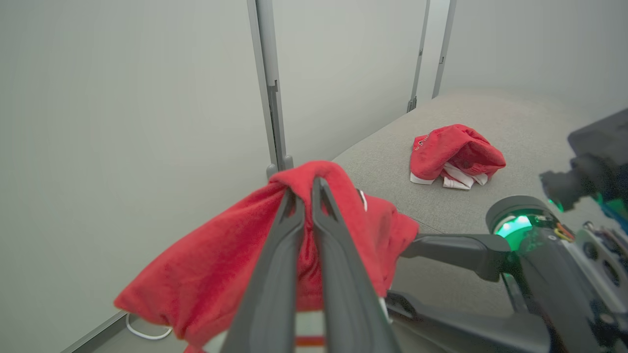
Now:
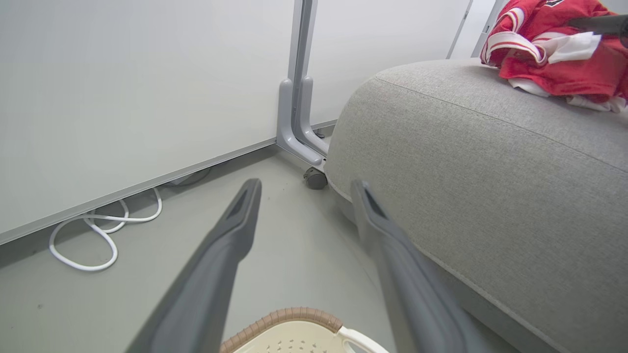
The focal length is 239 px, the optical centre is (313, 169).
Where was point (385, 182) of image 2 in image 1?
hidden
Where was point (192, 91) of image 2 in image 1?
[204, 199]
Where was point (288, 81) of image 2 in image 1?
[272, 166]
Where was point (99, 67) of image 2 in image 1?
[145, 207]
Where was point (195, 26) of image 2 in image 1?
[199, 161]
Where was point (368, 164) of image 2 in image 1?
hidden
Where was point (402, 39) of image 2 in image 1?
[364, 98]
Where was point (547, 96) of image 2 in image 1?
[430, 181]
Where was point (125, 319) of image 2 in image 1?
out of view
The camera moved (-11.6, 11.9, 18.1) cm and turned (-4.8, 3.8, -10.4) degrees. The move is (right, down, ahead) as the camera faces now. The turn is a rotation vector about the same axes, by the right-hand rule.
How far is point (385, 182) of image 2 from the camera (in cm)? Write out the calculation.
Same point in image 1: hidden, so can't triangulate
Depth ≈ 38.2 cm
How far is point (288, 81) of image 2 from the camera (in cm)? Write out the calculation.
Same point in image 1: (272, 166)
Lens distortion: small
Without the rotation = (272, 166) rotated by (4.8, -3.8, 10.4) degrees = (258, 137)
Disparity in y = 137 - 81 = 56 px
Pixels from centre = 137 - 169 = -32 px
Depth = (focal length × move down - pixels from centre × move ahead) / disparity = (239 × 11.9 - (-32) × 18.1) / 56 = (2844.1 - (-579.2)) / 56 = 3423.3 / 56 = 61.1 cm
